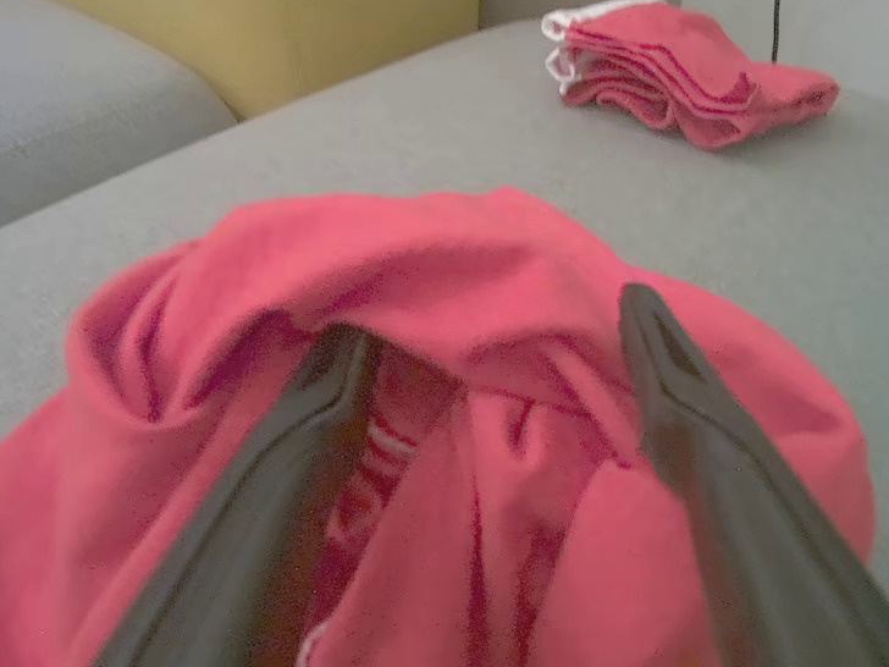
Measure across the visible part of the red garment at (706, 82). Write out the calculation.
Real size ≈ 17.0 cm
Endpoints: (563, 35), (812, 117)
Apparent size = sqrt((812 - 563)^2 + (117 - 35)^2) = 262 px
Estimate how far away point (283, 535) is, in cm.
6.5
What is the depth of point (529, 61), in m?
0.48
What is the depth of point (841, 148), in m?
0.39
